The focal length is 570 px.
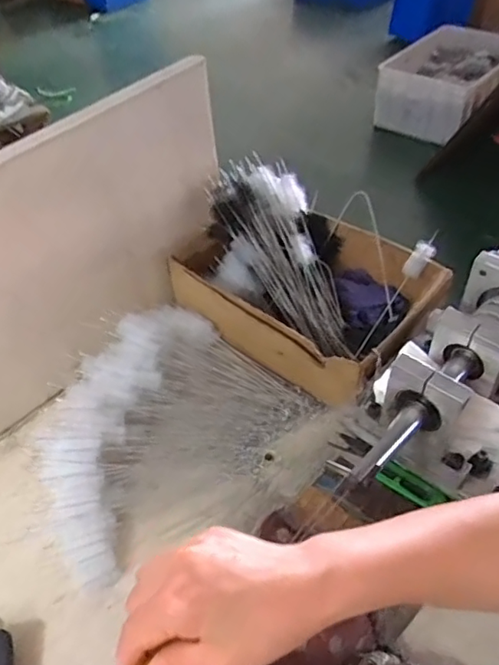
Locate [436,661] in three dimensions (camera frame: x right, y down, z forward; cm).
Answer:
(15.1, 26.7, 44.3)

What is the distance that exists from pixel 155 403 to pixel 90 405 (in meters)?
0.068

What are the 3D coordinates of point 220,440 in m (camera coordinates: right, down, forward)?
(-0.032, 0.117, 0.599)

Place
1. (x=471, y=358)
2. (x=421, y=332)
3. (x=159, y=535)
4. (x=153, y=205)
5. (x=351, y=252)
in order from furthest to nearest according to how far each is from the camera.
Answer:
(x=351, y=252) → (x=153, y=205) → (x=421, y=332) → (x=159, y=535) → (x=471, y=358)

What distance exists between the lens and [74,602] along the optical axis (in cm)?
48.4

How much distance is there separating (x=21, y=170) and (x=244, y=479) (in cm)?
37.4

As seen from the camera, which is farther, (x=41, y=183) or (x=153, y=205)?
(x=153, y=205)

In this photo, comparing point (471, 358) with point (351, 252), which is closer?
point (471, 358)

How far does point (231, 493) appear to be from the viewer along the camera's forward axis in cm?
55.9

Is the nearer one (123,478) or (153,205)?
(123,478)

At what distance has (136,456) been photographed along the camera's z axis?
56.1 cm

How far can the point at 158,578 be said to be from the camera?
0.296 metres

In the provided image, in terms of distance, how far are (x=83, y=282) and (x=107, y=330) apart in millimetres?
60

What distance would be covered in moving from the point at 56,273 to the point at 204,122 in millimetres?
243

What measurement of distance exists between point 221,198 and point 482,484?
42.8cm

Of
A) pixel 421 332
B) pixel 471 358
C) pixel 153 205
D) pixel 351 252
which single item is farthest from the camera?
pixel 351 252

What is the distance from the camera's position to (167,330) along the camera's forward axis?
65.5 cm

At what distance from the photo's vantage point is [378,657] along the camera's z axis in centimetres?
42.7

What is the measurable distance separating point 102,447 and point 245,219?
322 mm

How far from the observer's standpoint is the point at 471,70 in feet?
8.530

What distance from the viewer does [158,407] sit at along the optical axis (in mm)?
604

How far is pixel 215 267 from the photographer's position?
2.376 ft

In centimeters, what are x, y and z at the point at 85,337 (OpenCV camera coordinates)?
(-18.5, 0.7, 63.4)
